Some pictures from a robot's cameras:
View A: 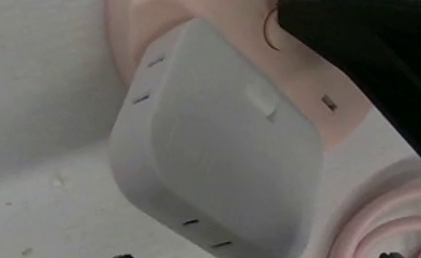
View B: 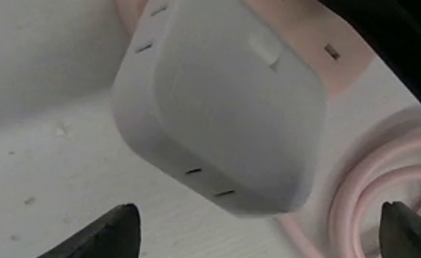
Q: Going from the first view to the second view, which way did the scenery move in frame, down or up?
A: up
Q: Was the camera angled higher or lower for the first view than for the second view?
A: higher
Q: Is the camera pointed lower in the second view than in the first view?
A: yes
